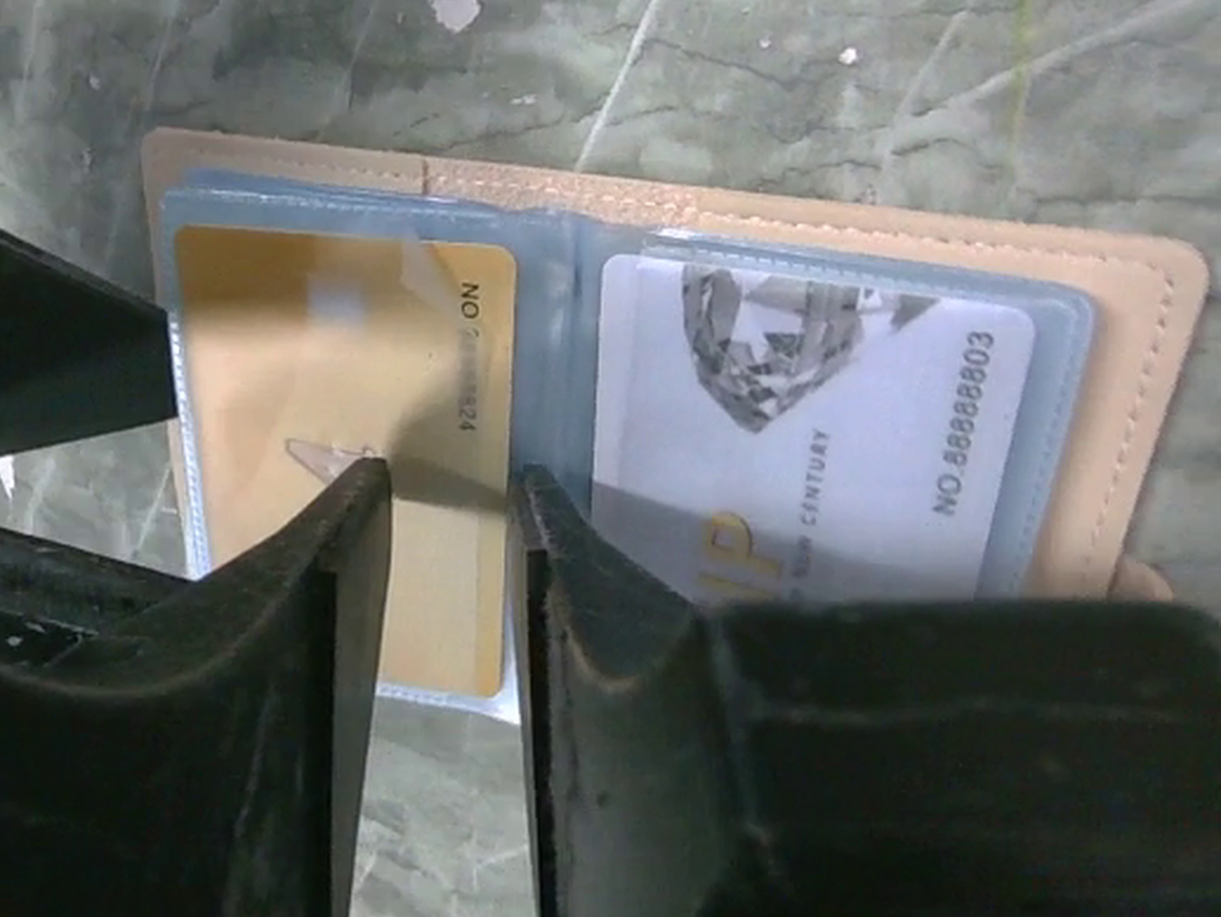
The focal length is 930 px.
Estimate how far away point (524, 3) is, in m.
0.130
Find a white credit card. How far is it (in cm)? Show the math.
Pixel: (804, 434)
Edges: (598, 419), (1002, 468)
Size in the image = √((1002 - 598)² + (468 - 419)²) = 407 px
Real size ≈ 5.4 cm
Distance from the camera = focal length × real size / size in the image = 930 × 5.4 / 407 = 12.3 cm
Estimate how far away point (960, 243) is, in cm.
11.6
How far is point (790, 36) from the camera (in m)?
0.117
